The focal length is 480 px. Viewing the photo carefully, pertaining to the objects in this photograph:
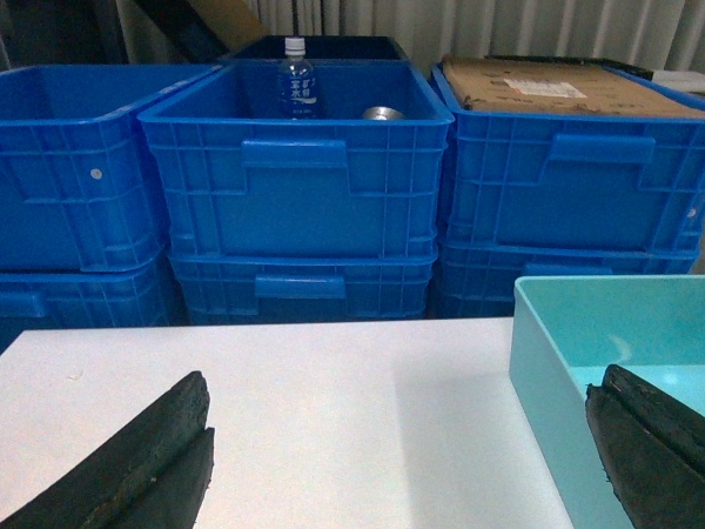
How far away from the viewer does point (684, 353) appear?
1.459 feet

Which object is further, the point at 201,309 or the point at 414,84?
the point at 414,84

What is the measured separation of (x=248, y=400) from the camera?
0.426 meters

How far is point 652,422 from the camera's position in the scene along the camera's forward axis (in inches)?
3.23

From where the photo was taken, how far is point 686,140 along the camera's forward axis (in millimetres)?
491

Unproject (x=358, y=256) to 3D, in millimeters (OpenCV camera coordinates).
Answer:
(7, -8, 540)

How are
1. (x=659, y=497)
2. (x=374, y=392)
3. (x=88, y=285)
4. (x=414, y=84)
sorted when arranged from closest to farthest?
(x=659, y=497) → (x=374, y=392) → (x=88, y=285) → (x=414, y=84)

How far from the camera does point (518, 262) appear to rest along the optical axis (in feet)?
1.874

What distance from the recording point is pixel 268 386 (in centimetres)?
44.2

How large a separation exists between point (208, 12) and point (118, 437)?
1.382 meters

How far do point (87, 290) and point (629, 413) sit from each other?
0.551m

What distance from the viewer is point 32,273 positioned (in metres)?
0.525

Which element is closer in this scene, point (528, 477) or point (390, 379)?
point (528, 477)

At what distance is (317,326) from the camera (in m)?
0.518

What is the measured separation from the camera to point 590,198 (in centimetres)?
53.2

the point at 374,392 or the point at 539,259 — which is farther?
the point at 539,259

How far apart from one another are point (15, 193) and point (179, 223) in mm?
153

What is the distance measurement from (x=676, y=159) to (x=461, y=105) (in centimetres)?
23.9

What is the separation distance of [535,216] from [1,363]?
58.4cm

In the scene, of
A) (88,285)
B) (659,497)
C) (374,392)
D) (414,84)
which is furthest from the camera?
(414,84)

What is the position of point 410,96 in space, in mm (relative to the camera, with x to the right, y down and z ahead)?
(93, -267, 758)

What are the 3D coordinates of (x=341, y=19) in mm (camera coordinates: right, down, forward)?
(-43, -943, 1832)

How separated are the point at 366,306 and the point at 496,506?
283 millimetres
